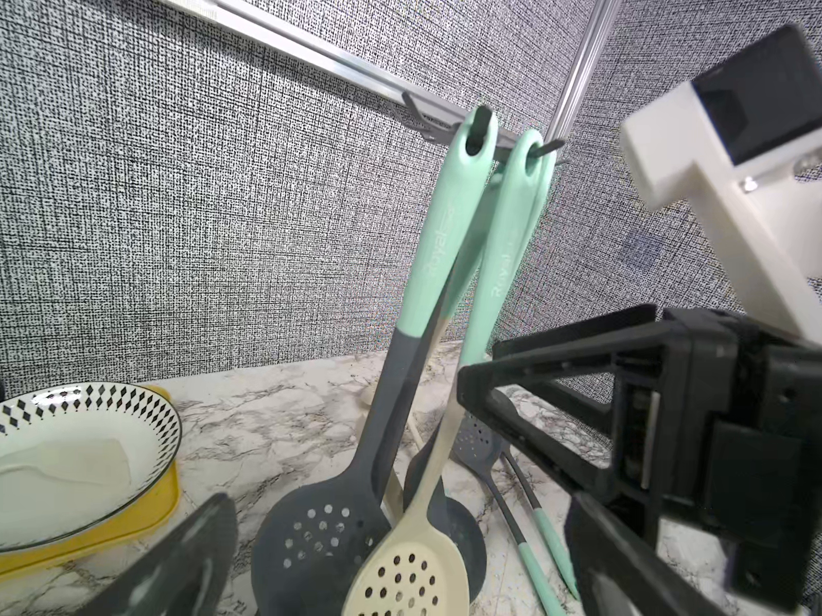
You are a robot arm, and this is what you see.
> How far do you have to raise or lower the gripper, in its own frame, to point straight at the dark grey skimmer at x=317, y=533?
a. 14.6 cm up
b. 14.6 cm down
b.
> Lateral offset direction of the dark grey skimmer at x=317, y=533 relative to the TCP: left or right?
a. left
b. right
a.
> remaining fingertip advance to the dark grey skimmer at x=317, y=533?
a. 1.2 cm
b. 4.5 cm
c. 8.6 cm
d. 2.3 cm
c.
